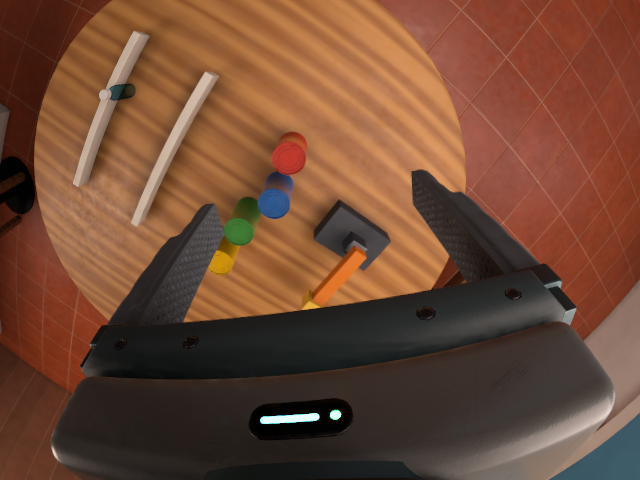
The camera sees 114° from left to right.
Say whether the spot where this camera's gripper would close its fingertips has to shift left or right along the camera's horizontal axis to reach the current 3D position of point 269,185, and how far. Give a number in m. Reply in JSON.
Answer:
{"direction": "left", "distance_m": 0.094}

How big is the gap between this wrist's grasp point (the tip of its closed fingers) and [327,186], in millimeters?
513

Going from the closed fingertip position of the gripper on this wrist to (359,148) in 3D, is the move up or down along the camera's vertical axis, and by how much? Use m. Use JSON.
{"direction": "up", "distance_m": 0.173}

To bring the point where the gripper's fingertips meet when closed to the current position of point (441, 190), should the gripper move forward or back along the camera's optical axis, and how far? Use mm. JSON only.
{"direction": "back", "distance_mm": 46}

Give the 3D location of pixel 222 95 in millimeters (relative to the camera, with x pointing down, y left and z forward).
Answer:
(-302, 204, 606)

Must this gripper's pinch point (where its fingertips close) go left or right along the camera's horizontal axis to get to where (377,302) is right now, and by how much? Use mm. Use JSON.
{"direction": "right", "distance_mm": 18}

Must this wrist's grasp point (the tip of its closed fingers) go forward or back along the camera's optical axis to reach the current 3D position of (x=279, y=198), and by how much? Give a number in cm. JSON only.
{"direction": "forward", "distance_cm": 39.1}

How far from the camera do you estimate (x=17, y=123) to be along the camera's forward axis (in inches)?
48.24

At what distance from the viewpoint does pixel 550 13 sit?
1063 mm

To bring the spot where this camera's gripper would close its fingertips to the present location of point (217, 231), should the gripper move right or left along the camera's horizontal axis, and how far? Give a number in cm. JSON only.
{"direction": "left", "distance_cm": 6.3}

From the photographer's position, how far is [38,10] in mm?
937

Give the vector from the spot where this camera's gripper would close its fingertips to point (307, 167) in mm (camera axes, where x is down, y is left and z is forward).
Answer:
(-133, 24, 482)

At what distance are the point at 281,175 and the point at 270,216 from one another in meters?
0.105

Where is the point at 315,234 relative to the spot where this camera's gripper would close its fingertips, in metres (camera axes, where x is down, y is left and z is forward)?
(0.012, 0.007, 0.524)

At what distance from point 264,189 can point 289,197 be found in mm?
51

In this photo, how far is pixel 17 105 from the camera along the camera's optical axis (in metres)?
1.175

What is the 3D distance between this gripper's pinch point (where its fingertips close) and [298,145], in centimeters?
37.1

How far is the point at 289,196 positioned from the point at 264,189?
0.050m

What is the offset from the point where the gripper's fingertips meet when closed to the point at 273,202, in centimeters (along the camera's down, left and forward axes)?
(-4.7, 8.4, 39.5)

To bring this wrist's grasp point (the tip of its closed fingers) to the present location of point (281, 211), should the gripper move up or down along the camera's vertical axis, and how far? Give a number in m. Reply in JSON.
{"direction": "up", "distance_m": 0.030}
